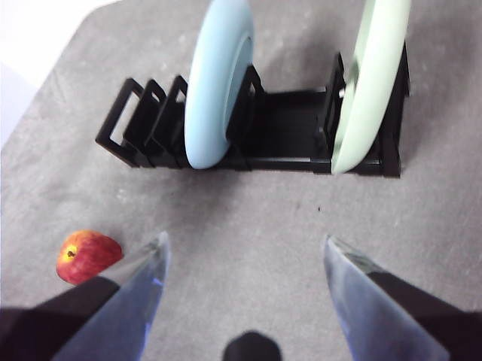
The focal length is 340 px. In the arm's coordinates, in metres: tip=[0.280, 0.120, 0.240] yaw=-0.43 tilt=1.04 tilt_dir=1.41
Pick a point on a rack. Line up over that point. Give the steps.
Rack: pixel (279, 128)
Spot straight below the gripper: (345, 343)
Offset right in the image ~ -0.041 m
Offset up in the image ~ 0.256 m
Image right, in the arm's axes = (cos(yaw), sin(yaw)) = (cos(-0.43), sin(-0.43)) = (0.909, -0.417)
Image up, in the arm's axes = (-sin(yaw), cos(yaw)) = (0.417, 0.909)
Move = offset right * image right + offset up * image up = -0.041 * (0.909, -0.417) + 0.256 * (0.417, 0.909) = (0.069, 0.250) m
Target = tip + move = (0.280, 0.120) + (0.069, 0.250) = (0.349, 0.370) m
Length of the move = sqrt(0.069**2 + 0.250**2) = 0.259 m
Lined up before moving (within 0.02 m)? 0.259 >= 0.02, so no
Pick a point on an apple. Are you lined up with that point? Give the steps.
Apple: pixel (87, 255)
Spot straight below the gripper: (345, 343)
Offset right in the image ~ -0.280 m
Offset up in the image ~ 0.104 m
Image right, in the arm's axes = (cos(yaw), sin(yaw)) = (cos(-0.43), sin(-0.43)) = (0.909, -0.417)
Image up, in the arm's axes = (-sin(yaw), cos(yaw)) = (0.417, 0.909)
Move = offset right * image right + offset up * image up = -0.280 * (0.909, -0.417) + 0.104 * (0.417, 0.909) = (-0.211, 0.211) m
Target = tip + move = (0.280, 0.120) + (-0.211, 0.211) = (0.069, 0.331) m
Length of the move = sqrt((-0.211)**2 + 0.211**2) = 0.298 m
Lined up (within 0.02 m)? 0.298 >= 0.02, so no
